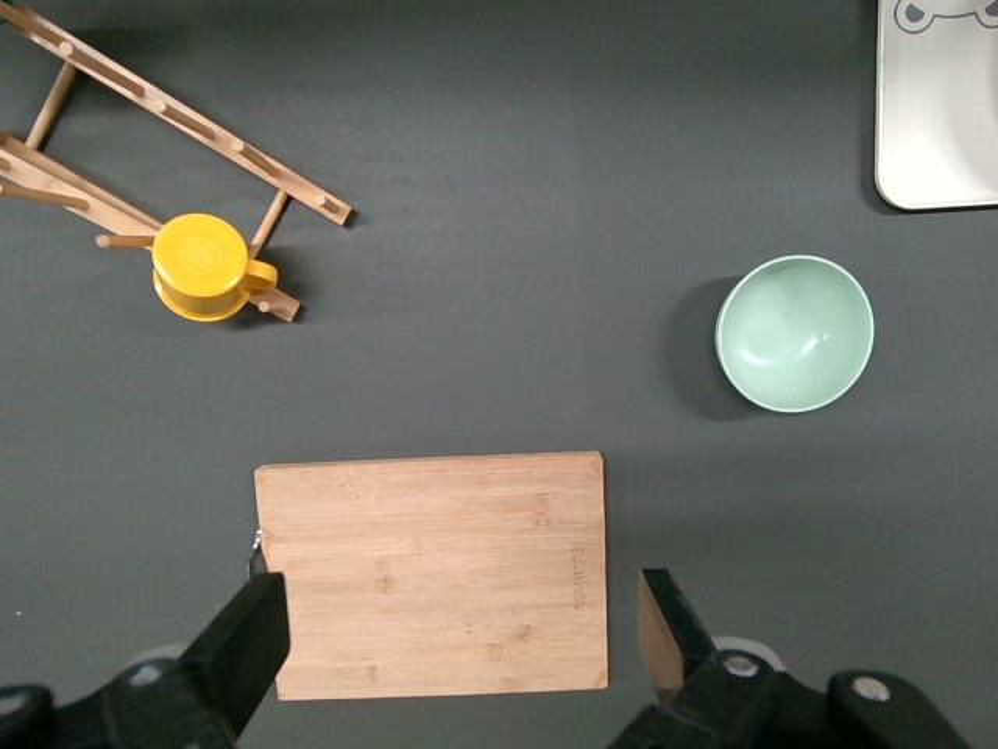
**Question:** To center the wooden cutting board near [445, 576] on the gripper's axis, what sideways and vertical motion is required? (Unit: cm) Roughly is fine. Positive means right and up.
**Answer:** -5, -16

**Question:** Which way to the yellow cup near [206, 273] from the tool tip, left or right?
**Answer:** left

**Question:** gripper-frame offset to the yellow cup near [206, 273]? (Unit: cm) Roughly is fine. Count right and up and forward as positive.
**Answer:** -22, 12, 31

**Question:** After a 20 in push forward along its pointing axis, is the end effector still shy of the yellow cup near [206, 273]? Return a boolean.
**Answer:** False

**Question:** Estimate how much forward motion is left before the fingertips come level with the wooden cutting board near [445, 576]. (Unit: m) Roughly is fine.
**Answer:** 0.41

